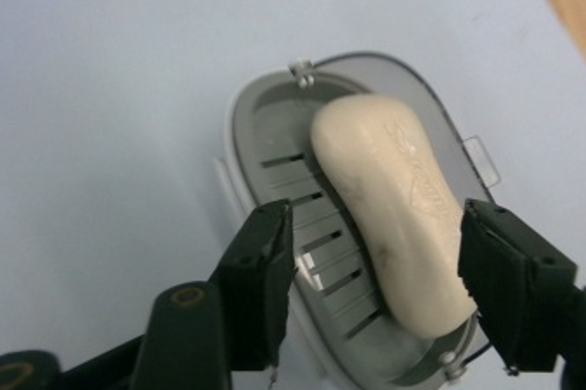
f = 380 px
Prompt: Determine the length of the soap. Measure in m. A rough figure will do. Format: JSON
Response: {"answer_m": 0.10}

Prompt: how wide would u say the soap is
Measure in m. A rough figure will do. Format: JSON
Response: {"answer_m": 0.04}

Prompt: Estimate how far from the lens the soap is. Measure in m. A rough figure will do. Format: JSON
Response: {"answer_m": 0.14}

